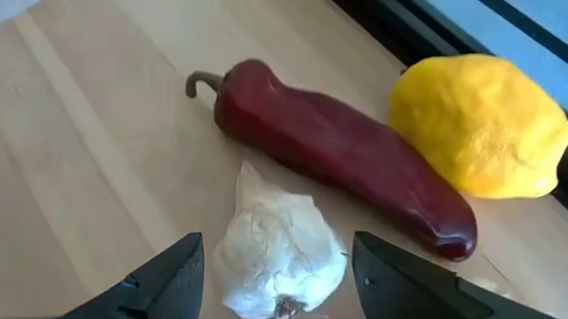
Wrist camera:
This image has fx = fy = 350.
> If you cropped inward from the left edge of this photo, which would be cut off first, the lemon or the chili pepper located at (341, 149)?
a: the lemon
b: the chili pepper
b
> Would tapping the lemon from the left move it closer to the middle of the image?
a: yes
b: no
b
> If the photo were a map with north at the top, would the garlic bulb be north of the lemon?
a: yes
b: no
b
